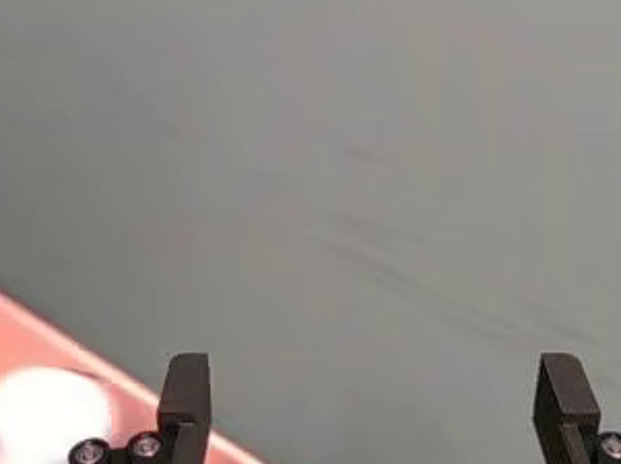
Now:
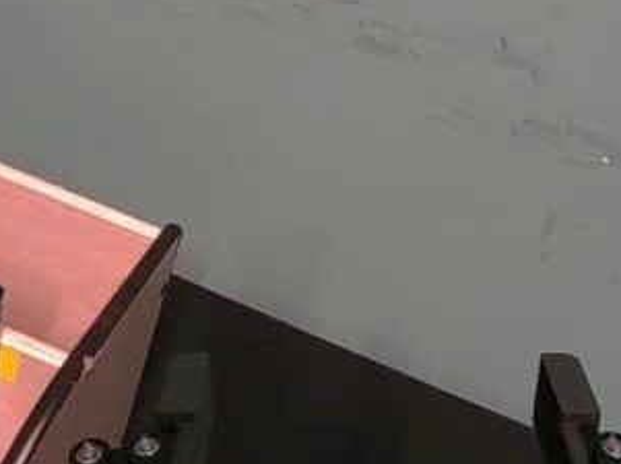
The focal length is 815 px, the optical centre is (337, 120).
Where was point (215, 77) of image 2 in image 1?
[432, 373]
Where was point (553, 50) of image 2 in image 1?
out of view
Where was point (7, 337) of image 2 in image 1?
out of view
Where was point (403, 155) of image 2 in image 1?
out of view
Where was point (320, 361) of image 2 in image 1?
out of view
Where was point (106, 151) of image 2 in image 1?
[323, 419]
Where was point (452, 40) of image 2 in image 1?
out of view
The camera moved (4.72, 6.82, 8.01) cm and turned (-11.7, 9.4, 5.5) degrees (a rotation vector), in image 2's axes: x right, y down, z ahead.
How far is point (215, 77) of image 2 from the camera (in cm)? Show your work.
Same point in image 1: (432, 373)
Lens distortion: small
With the camera's turn undone = (432, 373) rotated by (11.7, -9.4, -5.5) degrees = (311, 194)
Disparity in y = 194 − 77 = 117 px
Pixels from centre = 194 − 120 = 74 px
Depth = (focal length × move down − pixels from centre × move ahead) / disparity = (815 × 6.82 − 74 × 8.01) / 117 = (5558.3 − 592.74) / 117 = 4965.56 / 117 = 42.4 cm
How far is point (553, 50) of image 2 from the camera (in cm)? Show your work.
Same point in image 1: out of view, so can't triangulate
Depth ≈ 37.2 cm
